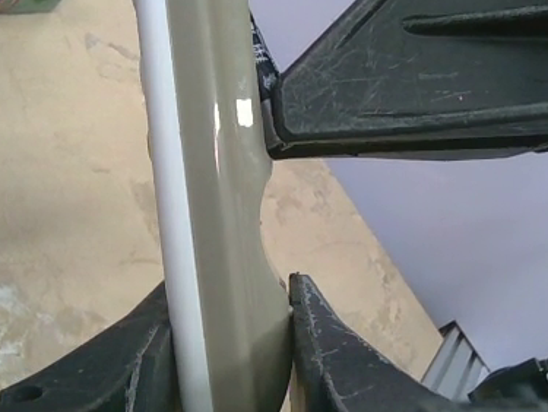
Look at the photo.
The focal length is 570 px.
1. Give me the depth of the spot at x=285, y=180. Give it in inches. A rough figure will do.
Roughly 26 inches
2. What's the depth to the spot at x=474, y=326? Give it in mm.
Roughly 772 millimetres
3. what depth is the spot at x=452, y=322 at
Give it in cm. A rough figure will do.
Roughly 78 centimetres
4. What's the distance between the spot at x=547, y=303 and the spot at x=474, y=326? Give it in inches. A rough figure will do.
Roughly 4 inches
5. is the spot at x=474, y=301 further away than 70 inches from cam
No
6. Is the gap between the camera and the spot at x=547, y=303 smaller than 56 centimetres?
No
